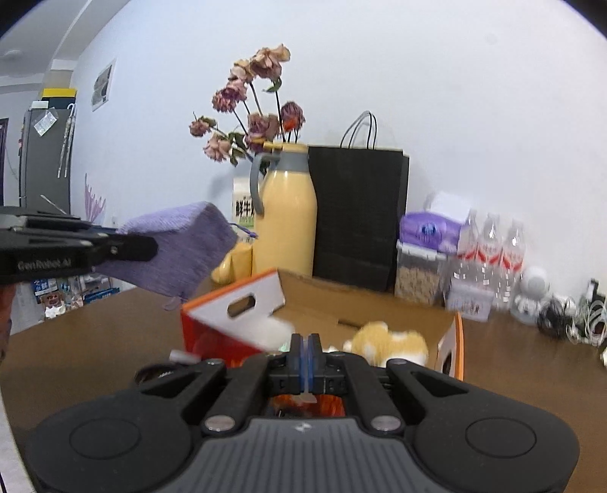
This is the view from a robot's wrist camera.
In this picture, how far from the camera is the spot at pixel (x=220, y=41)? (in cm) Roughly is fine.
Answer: approximately 80 centimetres
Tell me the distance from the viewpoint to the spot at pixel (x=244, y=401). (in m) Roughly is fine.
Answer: approximately 0.07 metres
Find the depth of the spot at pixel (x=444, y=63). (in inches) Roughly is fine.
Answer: approximately 20 inches
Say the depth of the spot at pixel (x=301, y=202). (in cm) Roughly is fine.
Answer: approximately 56 centimetres
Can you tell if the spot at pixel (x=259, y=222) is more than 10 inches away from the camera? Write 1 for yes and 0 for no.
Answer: 1
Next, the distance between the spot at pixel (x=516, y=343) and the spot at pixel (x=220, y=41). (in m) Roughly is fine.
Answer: approximately 1.36 metres
